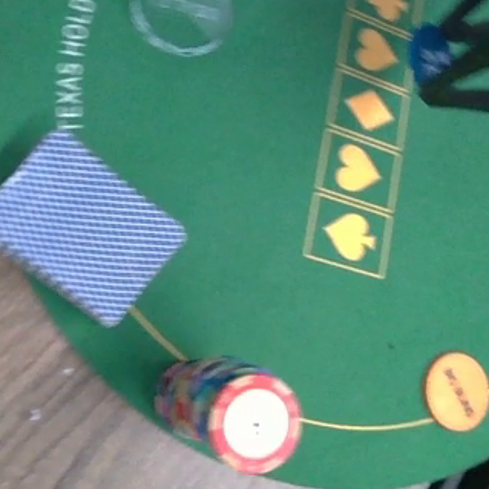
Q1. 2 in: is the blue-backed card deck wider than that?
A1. Yes.

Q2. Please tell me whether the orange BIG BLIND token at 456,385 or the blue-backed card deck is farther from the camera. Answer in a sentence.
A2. Checking the orange BIG BLIND token at 456,385 against the blue-backed card deck, the farther from the camera turns out to be the orange BIG BLIND token.

